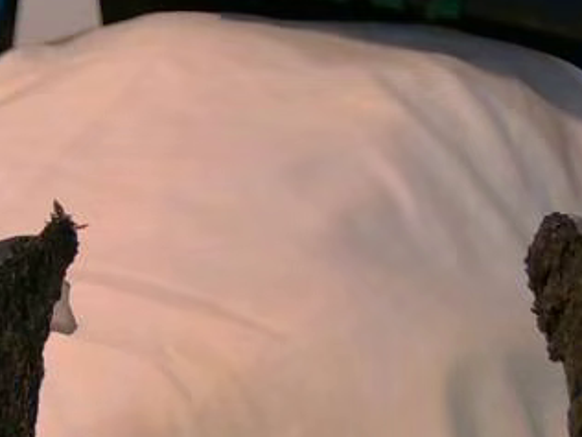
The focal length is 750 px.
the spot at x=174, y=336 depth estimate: 7.4 inches
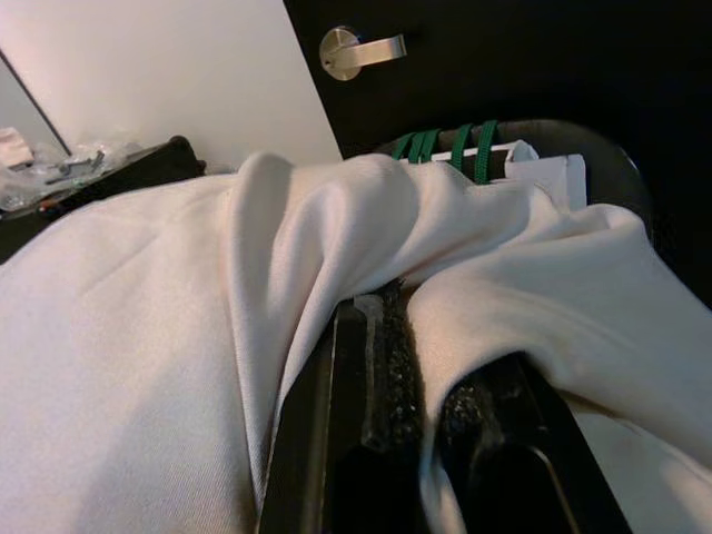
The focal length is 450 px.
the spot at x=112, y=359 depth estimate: 3.5 inches
